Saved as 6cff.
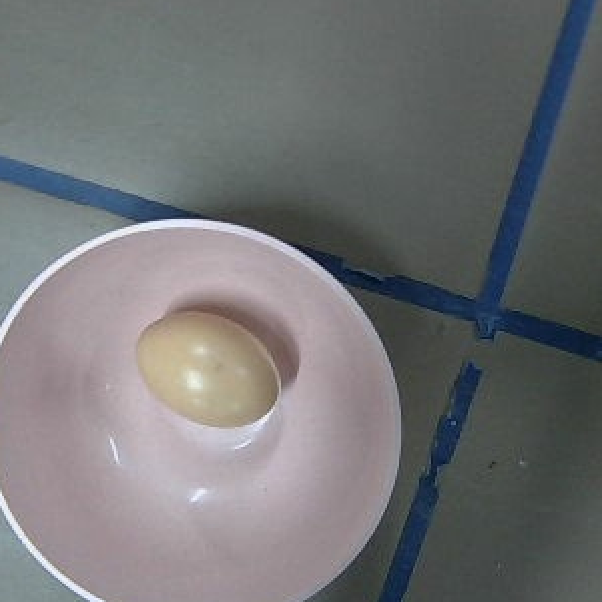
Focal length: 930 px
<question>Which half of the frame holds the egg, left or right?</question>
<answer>Left.</answer>
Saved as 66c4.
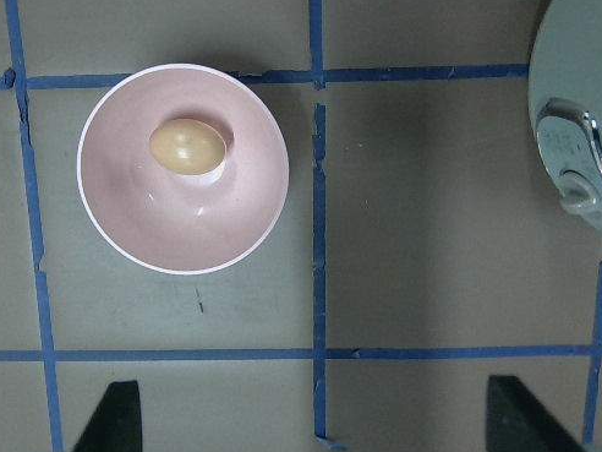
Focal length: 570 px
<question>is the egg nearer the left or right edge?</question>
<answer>Left.</answer>
